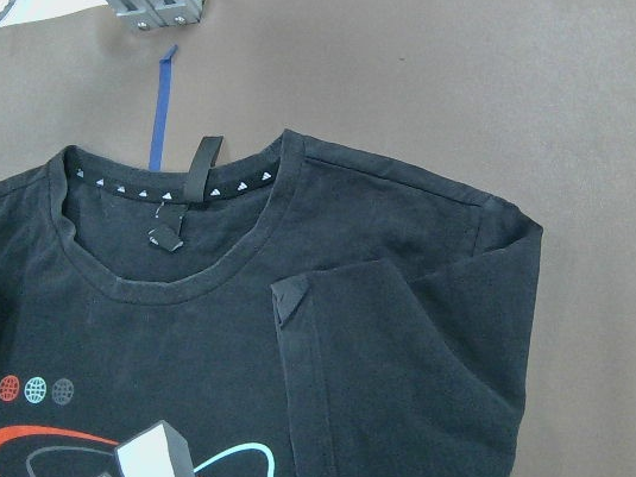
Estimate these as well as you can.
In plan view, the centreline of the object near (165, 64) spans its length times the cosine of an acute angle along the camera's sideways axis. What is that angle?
~85 degrees

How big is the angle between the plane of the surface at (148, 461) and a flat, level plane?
~1 degree

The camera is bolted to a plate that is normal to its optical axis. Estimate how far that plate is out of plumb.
~68 degrees

